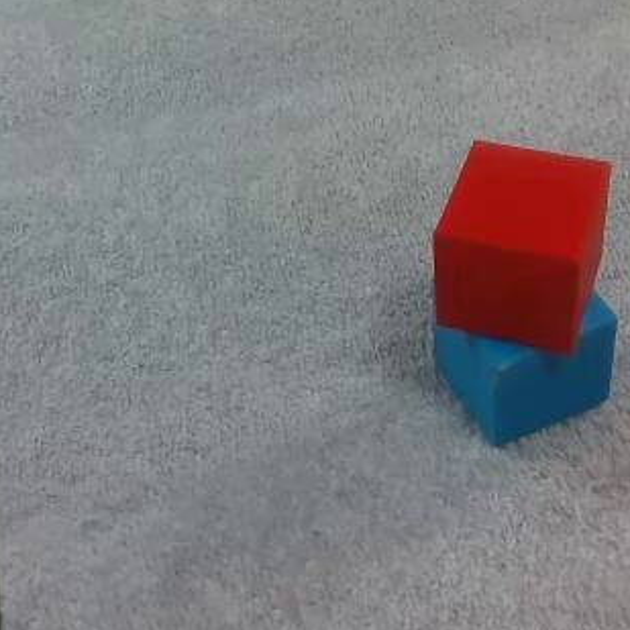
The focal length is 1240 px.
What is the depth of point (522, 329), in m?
0.312
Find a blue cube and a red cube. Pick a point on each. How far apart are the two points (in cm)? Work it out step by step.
Blue cube: at (518, 388), depth ≈ 32.2 cm
Red cube: at (518, 235), depth ≈ 29.7 cm
Offset in the image plane ≈ 4.0 cm
Depth offset = 32.2 - 29.7 = 2.5 cm
Distance = √(offset in the image plane² + depth offset²) = √(4.0² + 2.5²) = 4.7 cm
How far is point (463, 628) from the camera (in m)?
0.299
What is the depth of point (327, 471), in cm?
33.4
